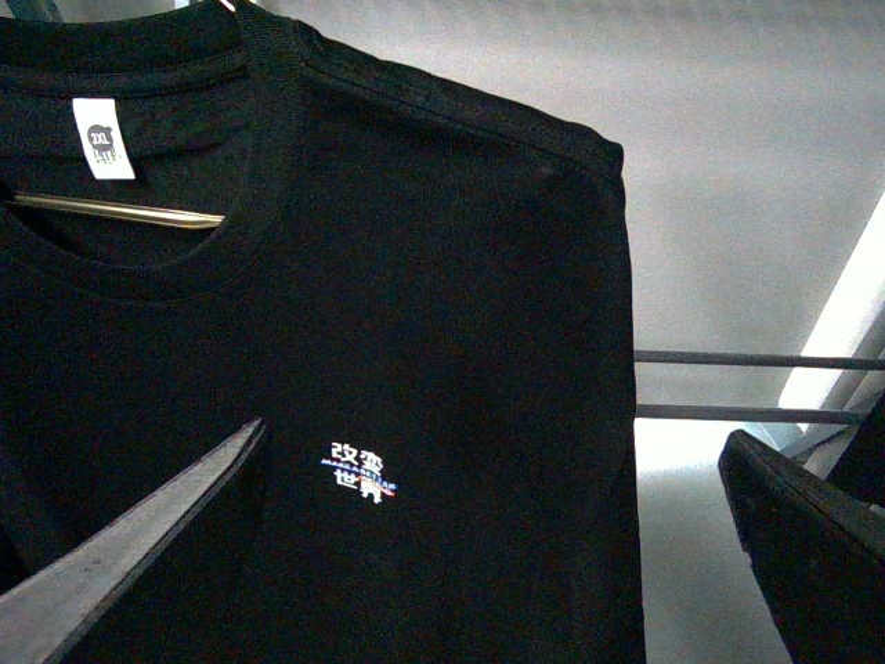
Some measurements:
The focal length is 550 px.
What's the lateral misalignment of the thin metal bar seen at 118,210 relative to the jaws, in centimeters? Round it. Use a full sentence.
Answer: The lateral offset of the thin metal bar seen at 118,210 from the gripper fingertips is 15 centimeters to the left.
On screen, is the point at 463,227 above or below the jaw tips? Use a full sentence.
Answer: The point at 463,227 appears above the jaw tips in the image.
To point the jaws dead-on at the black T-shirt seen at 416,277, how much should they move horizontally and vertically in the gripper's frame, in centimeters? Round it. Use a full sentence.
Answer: It's 2 centimeters to the left and 3 centimeters down in the gripper's frame.
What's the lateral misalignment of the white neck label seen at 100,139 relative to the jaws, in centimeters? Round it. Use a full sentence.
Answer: The lateral offset of the white neck label seen at 100,139 from the gripper fingertips is 15 centimeters to the left.
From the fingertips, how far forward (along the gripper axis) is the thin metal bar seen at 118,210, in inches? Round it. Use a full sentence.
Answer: Projected onto the approach axis, the distance from the fingertips to the thin metal bar seen at 118,210 comes to 6 inches.
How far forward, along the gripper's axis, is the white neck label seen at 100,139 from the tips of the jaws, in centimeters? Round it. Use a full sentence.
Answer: The gripper's remaining advance to be level with the white neck label seen at 100,139 is 16 centimeters.
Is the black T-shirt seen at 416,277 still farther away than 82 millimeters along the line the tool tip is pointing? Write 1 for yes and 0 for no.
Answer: 1
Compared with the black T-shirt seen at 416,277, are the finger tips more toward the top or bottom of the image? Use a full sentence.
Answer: The finger tips are closer to the bottom edge than the black T-shirt seen at 416,277.
